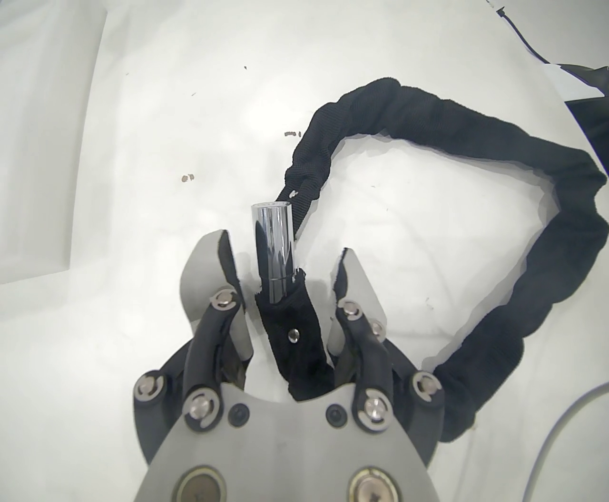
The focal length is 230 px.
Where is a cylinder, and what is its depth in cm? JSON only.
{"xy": [273, 227], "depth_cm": 10.9}
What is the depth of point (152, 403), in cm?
6.1
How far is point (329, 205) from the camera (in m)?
0.147
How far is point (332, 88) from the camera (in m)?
0.167
